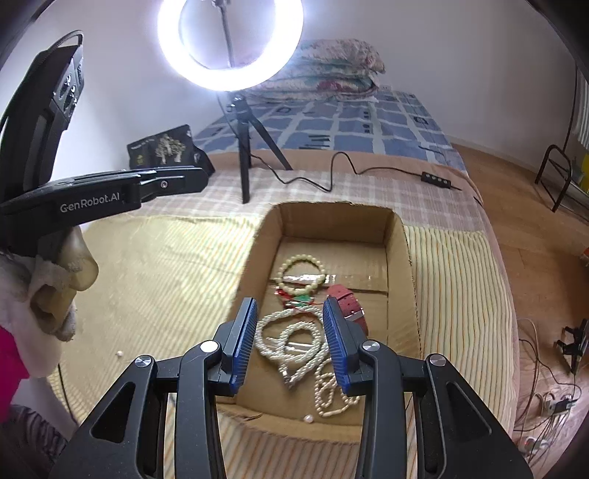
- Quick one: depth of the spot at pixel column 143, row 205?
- 19.0 inches
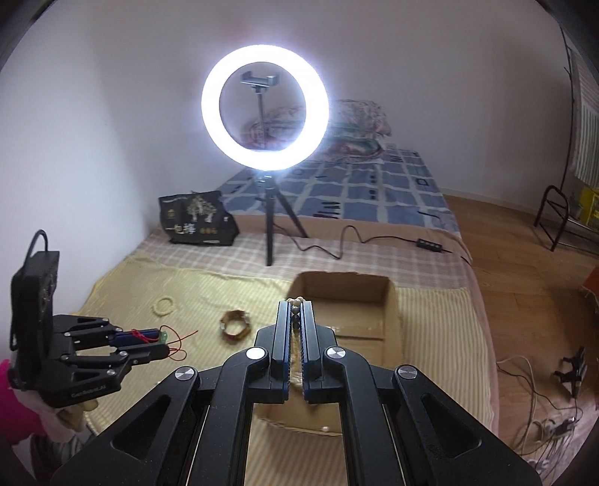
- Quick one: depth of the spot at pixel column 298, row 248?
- 22.2 inches
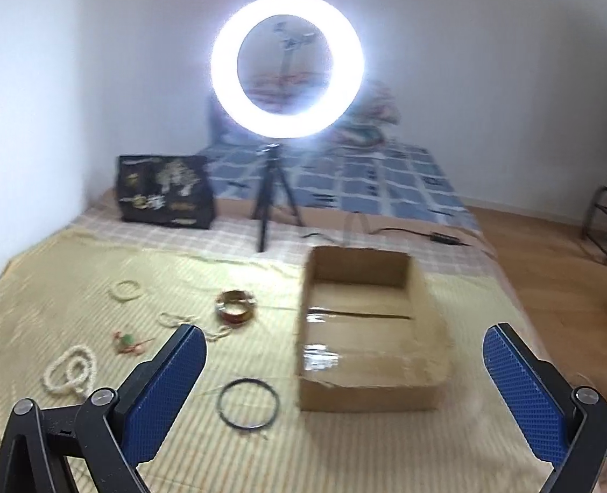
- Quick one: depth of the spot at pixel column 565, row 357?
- 29.9 inches
